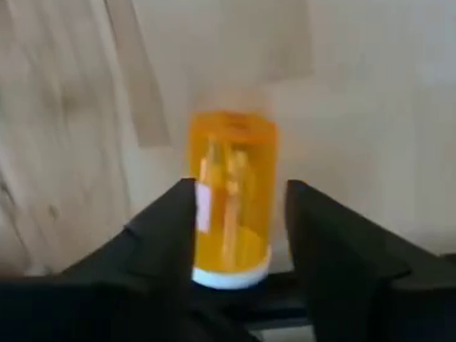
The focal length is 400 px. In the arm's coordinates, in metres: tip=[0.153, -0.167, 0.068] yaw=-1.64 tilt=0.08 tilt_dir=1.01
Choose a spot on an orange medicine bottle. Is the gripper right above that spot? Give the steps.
Orange medicine bottle: pixel (232, 193)
Where the gripper would land: (247, 151)
Error right in the picture ≈ -0.004 m
Error up in the picture ≈ -0.013 m
Picture right, in the arm's axes = (cos(yaw), sin(yaw)) = (cos(-1.64), sin(-1.64)) = (-0.069, -0.998)
Picture up, in the arm's axes = (-sin(yaw), cos(yaw)) = (0.998, -0.069)
Move = error right × picture right + error up × picture up = -0.004 × (-0.069, -0.998) + (-0.013) × (0.998, -0.069) = (-0.013, 0.005) m
Goal = tip + move = (0.153, -0.167) + (-0.013, 0.005) = (0.140, -0.162) m
Distance to move = √((-0.013)² + 0.005²) = 0.014 m
Lined up (within 0.02 m)? 0.014 < 0.02, so yes
